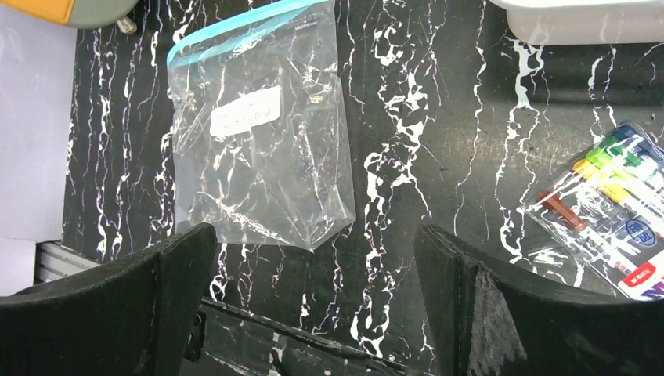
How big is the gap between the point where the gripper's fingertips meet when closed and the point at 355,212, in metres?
0.223

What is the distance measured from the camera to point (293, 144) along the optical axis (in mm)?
402

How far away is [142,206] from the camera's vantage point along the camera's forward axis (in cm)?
51.5

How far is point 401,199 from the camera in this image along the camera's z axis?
1.142 ft

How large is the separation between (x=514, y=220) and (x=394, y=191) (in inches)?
4.49

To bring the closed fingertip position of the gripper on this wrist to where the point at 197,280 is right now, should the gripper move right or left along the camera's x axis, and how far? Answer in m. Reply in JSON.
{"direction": "left", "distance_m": 0.043}

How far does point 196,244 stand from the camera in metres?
0.127

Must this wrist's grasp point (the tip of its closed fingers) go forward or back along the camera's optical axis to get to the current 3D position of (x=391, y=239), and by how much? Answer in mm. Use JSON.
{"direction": "forward", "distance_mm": 203}

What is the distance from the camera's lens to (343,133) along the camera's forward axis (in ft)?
1.221

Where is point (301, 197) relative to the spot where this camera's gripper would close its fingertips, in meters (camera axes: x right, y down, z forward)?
(-0.028, -0.011, 0.247)

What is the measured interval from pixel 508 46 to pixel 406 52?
9.4cm

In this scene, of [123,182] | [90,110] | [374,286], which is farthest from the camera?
[90,110]

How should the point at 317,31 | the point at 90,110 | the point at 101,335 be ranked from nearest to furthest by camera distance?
the point at 101,335 → the point at 317,31 → the point at 90,110

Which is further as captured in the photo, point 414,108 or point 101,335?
point 414,108

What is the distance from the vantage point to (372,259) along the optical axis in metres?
0.361

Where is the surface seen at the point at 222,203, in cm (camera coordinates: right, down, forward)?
(-14.5, 1.5, 44.7)

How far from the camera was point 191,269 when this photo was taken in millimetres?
123

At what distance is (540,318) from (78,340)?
9.0 centimetres

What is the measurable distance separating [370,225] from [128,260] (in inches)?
11.14

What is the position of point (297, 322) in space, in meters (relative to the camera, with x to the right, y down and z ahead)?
(-0.041, 0.154, 0.399)

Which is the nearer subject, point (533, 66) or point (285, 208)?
point (533, 66)

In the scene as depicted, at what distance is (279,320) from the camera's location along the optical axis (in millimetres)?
409

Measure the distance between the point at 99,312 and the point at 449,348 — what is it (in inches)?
3.87

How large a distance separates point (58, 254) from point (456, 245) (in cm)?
74.9

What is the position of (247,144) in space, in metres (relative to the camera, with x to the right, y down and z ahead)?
(-0.107, -0.059, 0.430)

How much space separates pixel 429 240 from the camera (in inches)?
4.95

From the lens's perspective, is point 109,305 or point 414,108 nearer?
point 109,305
